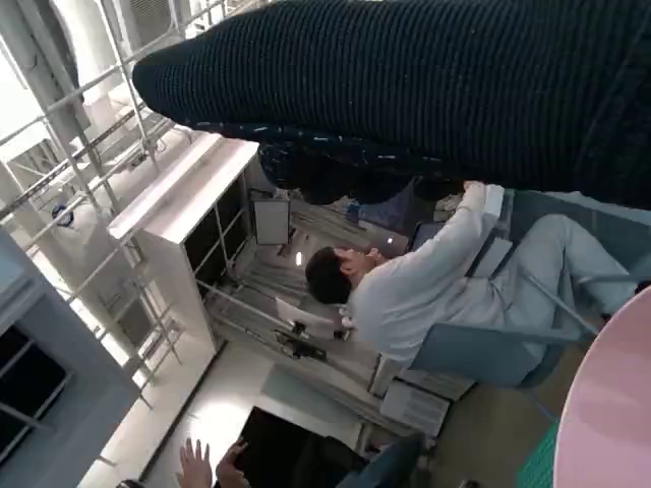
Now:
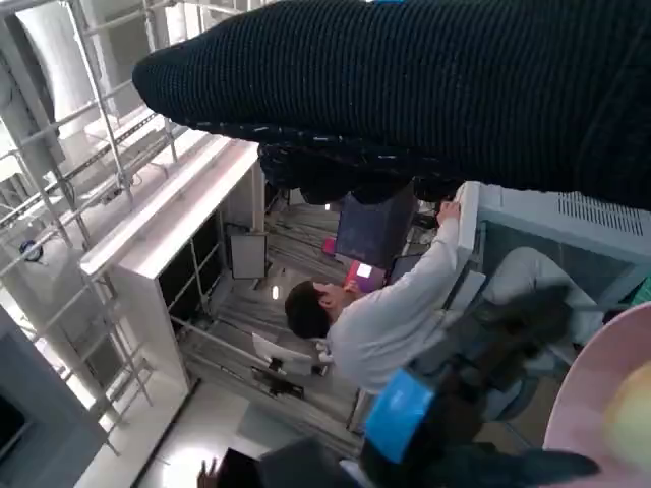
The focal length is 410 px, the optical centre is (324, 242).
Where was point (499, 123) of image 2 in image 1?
on the gripper
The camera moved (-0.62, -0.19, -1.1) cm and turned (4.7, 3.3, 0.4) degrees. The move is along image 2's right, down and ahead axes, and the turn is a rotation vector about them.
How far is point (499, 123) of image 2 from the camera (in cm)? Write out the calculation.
Match in image 1: it moves with the camera, so can't triangulate
Estimated depth ~ 9.1 cm
